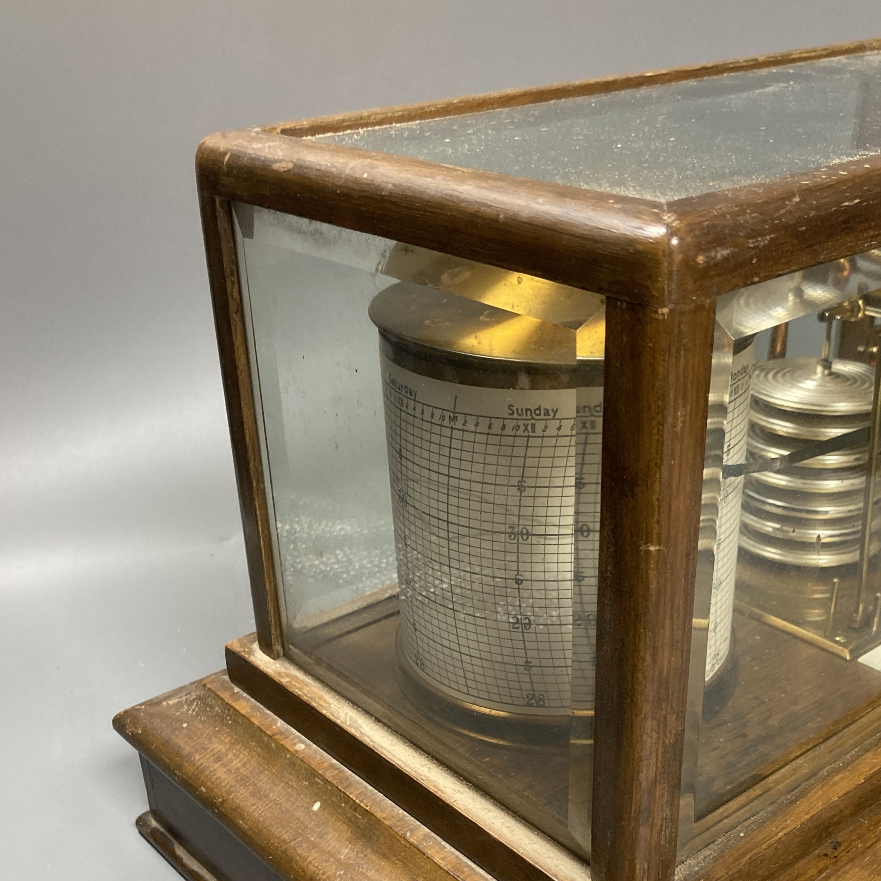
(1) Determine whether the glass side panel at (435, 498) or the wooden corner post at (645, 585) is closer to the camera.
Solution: wooden corner post
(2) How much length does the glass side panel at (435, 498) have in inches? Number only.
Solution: 6.4
